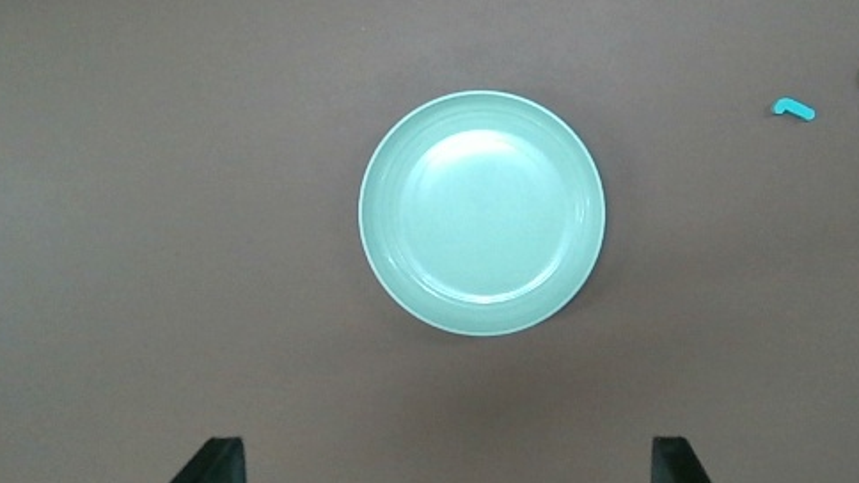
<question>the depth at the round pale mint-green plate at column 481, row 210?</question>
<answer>56.8 centimeters.</answer>
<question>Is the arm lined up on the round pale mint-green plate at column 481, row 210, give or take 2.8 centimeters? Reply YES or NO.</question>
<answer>YES.</answer>
